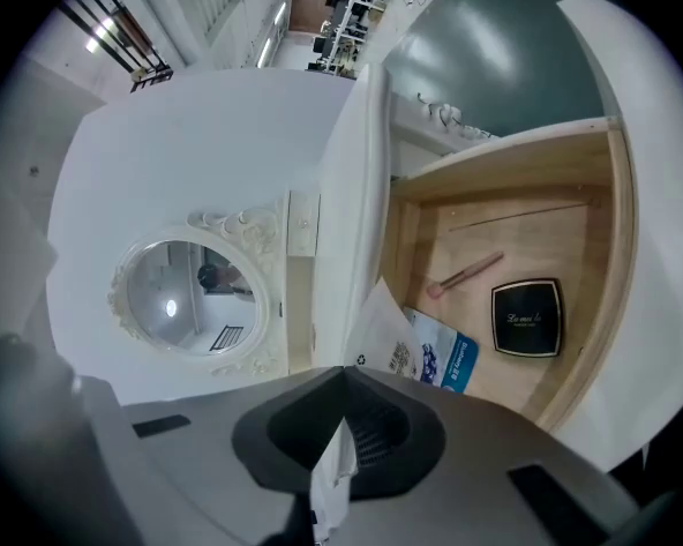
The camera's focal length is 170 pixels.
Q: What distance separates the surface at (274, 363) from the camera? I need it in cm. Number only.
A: 62.1
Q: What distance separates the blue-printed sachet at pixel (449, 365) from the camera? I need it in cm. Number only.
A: 19.2
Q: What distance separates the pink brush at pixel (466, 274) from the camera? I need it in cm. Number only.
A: 18.3
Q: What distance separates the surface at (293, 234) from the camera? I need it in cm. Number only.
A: 44.0
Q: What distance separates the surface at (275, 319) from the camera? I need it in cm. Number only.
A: 59.2
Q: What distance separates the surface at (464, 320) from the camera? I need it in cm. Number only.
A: 18.1
